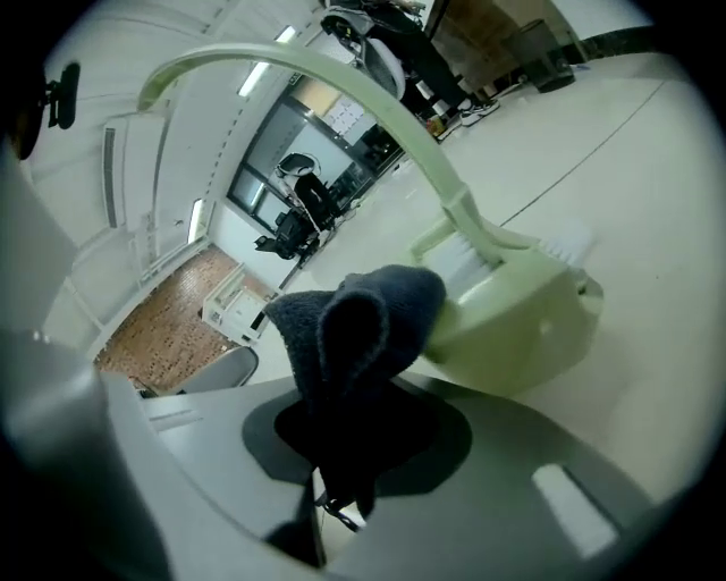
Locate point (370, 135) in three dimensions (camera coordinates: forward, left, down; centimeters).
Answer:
(245.5, -11.1, -263.8)

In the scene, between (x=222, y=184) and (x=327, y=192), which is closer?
(x=327, y=192)

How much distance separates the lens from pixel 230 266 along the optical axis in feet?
12.682

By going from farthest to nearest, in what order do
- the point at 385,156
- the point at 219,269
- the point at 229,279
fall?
the point at 219,269, the point at 385,156, the point at 229,279

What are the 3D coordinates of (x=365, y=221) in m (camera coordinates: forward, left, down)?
(0.934, -0.010, -0.359)

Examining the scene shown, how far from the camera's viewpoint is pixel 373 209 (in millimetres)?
989

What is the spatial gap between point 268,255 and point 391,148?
3570 millimetres

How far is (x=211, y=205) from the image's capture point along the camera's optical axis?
305.2 centimetres

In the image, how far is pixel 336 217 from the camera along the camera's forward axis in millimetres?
2208

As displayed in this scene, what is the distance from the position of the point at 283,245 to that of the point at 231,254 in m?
2.605

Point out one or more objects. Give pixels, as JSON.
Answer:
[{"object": "dark blue cloth", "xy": [361, 322]}]

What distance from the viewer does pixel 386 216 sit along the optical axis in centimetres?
67.7

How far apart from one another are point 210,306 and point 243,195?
316.6 cm

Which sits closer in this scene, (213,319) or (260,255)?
(213,319)

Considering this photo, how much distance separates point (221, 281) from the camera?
65.89 inches

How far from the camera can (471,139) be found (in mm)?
498

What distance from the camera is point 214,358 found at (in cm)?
262.4

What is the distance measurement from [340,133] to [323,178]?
0.919m
